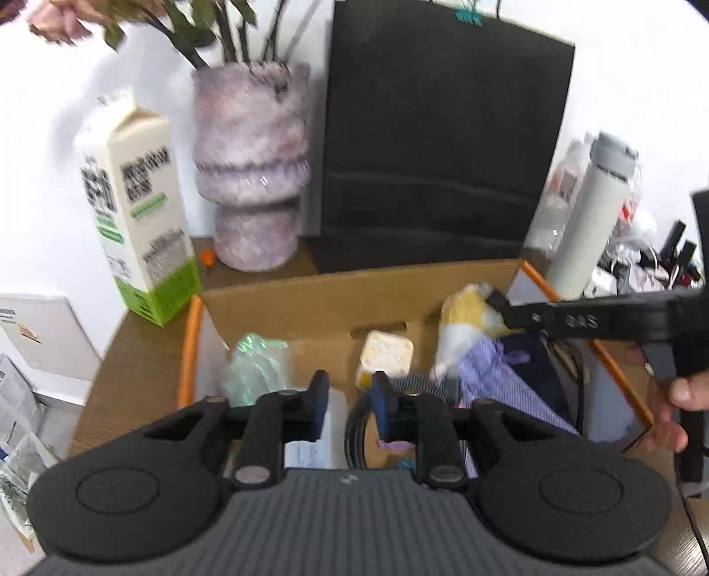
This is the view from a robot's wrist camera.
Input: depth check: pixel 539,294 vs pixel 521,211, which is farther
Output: pixel 521,211
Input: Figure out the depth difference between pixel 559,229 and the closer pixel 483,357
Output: about 10.4 in
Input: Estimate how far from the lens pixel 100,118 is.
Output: about 7.2 in
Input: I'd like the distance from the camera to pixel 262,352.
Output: about 9.0 in
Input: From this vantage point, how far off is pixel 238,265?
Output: about 15.0 in
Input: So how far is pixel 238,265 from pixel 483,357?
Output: about 11.5 in
